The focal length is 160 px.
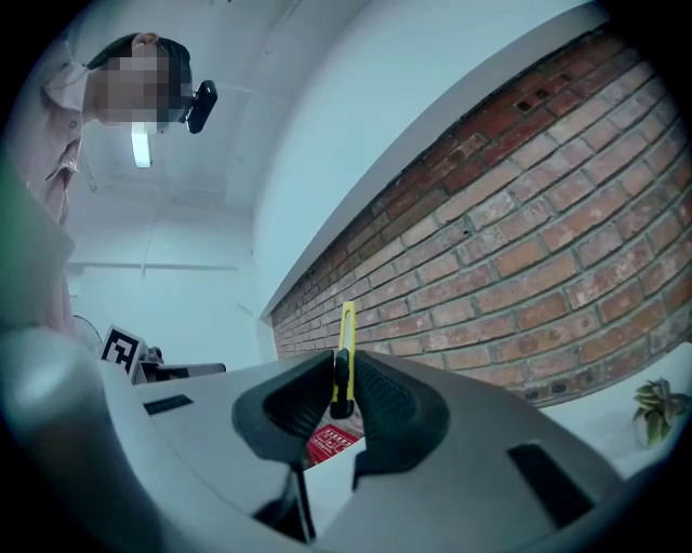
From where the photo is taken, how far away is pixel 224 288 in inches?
66.75

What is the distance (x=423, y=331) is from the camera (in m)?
0.411

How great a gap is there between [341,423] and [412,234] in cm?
97.0

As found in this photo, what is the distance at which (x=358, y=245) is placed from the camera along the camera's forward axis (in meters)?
0.625

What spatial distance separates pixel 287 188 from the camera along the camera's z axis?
3.074ft

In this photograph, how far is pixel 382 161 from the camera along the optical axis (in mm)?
371

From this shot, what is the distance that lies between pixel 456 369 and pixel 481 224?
1.162 ft

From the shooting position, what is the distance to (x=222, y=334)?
147.1 centimetres

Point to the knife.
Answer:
[347,347]

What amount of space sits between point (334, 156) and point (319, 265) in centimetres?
53.1

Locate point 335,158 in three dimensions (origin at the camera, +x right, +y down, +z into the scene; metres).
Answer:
(-0.041, -0.412, 0.510)

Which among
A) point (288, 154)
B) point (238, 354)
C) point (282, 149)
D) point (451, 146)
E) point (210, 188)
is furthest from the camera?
point (210, 188)

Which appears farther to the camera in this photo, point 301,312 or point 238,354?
point 238,354

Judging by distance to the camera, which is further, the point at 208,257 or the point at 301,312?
the point at 208,257

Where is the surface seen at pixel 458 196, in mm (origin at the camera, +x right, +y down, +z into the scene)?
(276, -191, 334)

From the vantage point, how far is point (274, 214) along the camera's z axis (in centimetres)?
115.8

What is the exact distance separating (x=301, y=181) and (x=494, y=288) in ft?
2.889

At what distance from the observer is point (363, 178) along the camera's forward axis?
416 mm
